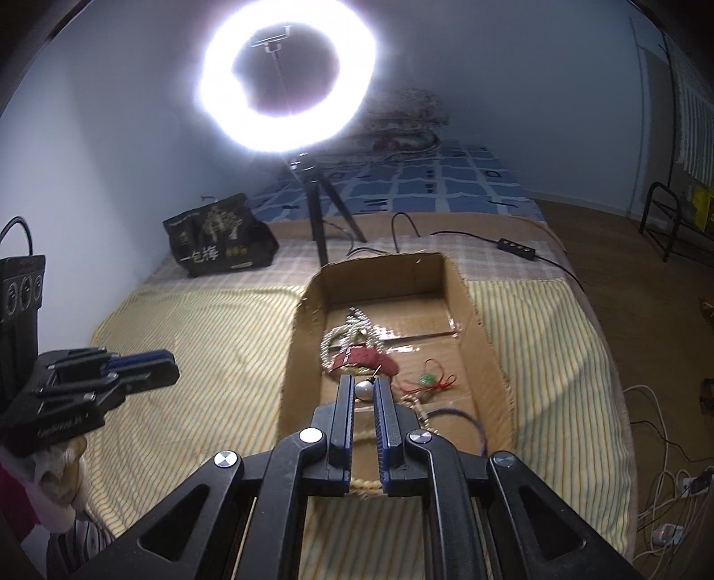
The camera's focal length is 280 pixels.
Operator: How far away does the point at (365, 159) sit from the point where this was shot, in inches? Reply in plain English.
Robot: From where the picture was taken, the point at (365, 159) is about 42 inches away.
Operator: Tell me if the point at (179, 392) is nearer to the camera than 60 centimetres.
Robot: yes
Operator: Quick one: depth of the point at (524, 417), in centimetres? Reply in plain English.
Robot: The depth of the point at (524, 417) is 22 centimetres.
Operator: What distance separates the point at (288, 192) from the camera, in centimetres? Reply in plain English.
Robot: The estimated depth of the point at (288, 192) from the camera is 93 centimetres.
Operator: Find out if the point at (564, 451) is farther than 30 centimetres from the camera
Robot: no
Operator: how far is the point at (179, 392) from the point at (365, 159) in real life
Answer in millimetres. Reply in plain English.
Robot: The distance from the point at (365, 159) to the point at (179, 392) is 1107 millimetres.
